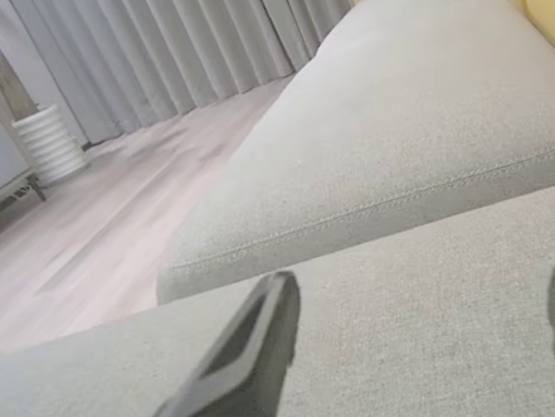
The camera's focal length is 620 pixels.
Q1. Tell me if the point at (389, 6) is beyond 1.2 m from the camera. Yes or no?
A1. yes

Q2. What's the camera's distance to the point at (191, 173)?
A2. 2.62 m

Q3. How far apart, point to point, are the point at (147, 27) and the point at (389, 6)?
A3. 2.51 m

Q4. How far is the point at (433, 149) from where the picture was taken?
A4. 0.65 m

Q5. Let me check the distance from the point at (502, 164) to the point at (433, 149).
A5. 0.08 m

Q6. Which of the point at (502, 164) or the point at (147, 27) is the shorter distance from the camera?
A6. the point at (502, 164)

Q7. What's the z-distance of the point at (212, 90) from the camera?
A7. 4.12 m

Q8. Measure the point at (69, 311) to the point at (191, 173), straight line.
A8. 0.96 m

